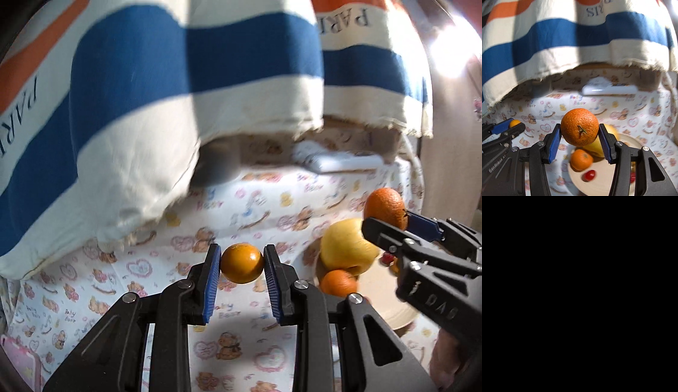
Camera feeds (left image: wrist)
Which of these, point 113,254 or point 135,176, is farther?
point 113,254

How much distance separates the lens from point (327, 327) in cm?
5.1

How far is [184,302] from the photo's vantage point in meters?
0.071

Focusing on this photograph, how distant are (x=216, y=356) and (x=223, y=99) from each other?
256 mm

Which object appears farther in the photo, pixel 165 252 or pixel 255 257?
pixel 165 252

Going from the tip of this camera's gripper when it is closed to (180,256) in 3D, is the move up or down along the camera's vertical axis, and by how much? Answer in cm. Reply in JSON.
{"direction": "down", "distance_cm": 3.1}

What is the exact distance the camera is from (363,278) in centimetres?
21.4

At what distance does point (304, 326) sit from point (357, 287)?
179mm

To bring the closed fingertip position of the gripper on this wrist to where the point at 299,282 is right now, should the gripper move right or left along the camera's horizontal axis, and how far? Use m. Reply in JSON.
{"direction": "right", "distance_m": 0.029}

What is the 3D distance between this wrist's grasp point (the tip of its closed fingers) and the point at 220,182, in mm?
97

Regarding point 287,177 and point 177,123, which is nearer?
point 177,123

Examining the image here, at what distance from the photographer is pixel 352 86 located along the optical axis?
0.621ft

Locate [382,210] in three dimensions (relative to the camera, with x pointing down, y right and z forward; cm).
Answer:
(0.7, 10.9, 11.2)

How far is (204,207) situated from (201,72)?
13.3 cm

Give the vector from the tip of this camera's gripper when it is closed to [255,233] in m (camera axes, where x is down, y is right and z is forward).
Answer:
(0.004, 0.019, 0.095)

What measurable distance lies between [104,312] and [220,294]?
0.606ft

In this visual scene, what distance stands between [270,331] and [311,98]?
242 mm

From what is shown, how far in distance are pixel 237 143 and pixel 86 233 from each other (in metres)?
0.187

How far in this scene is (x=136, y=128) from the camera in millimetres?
67

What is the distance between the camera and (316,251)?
0.272 meters

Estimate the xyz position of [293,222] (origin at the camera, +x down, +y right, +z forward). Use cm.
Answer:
(2.8, 7.1, 23.9)

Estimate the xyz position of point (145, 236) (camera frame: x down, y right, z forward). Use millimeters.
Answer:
(39, -106, 187)

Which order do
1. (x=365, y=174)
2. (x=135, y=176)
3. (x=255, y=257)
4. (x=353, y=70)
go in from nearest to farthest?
(x=135, y=176)
(x=255, y=257)
(x=353, y=70)
(x=365, y=174)

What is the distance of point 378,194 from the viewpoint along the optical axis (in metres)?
0.121

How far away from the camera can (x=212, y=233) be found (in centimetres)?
20.9

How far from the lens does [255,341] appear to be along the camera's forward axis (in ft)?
0.541

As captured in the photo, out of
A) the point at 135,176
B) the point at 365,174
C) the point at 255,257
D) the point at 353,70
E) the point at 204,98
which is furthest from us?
the point at 365,174
